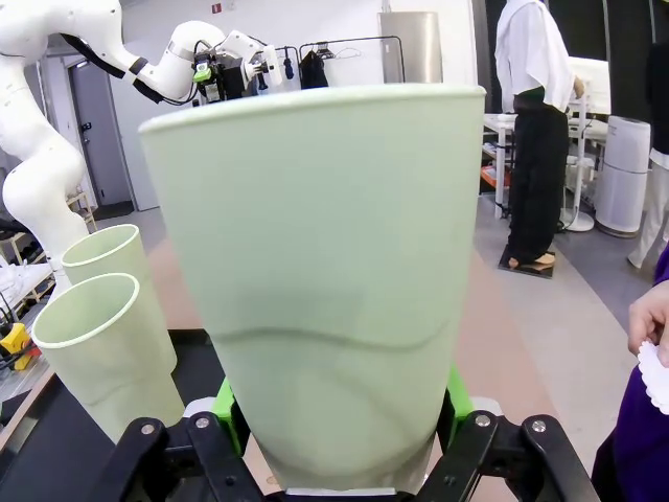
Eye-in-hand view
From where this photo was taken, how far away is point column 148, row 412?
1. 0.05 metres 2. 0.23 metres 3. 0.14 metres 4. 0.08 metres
2
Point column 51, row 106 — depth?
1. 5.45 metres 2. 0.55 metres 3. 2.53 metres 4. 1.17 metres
3
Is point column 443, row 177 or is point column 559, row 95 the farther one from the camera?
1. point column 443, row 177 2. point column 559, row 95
2
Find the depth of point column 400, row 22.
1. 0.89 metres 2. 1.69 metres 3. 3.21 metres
3
